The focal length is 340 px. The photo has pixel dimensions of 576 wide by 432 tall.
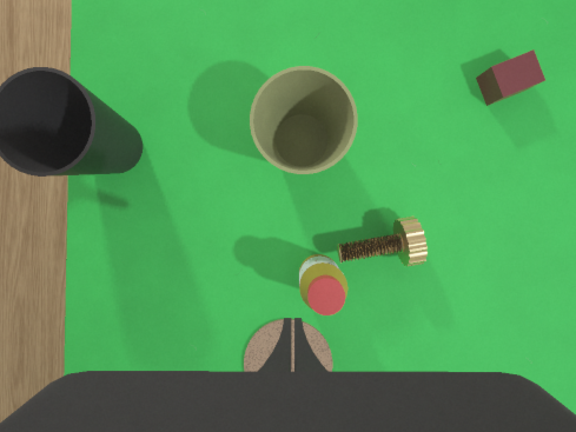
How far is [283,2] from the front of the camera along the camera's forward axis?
0.35 metres

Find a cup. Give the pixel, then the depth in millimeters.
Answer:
(303, 120), 352 millimeters

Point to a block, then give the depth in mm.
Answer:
[510, 78], 322 mm

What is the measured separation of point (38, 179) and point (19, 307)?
1.666 ft

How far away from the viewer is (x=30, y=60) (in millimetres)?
1300

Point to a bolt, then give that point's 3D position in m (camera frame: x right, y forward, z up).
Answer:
(401,243), at (0.110, 0.326, -0.026)

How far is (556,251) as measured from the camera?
35.4cm

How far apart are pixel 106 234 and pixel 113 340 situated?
0.378 feet

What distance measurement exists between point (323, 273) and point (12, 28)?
167.6 cm

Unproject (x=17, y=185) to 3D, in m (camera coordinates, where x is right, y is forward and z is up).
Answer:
(-1.051, 1.315, 0.120)

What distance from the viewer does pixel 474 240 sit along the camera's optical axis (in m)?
0.35

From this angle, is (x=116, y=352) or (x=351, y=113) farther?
(x=116, y=352)

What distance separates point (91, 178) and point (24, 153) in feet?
0.29

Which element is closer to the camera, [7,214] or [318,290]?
[318,290]

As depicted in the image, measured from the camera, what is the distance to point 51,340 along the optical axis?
1.33 m

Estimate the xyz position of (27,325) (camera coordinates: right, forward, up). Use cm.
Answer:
(-101.8, 133.0, -42.8)

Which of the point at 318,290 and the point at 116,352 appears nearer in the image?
the point at 318,290

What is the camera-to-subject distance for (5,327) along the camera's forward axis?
1.33 meters

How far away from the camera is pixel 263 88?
0.27 meters

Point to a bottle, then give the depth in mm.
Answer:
(322, 285), 269 mm

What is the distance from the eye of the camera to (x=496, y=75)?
12.68 inches
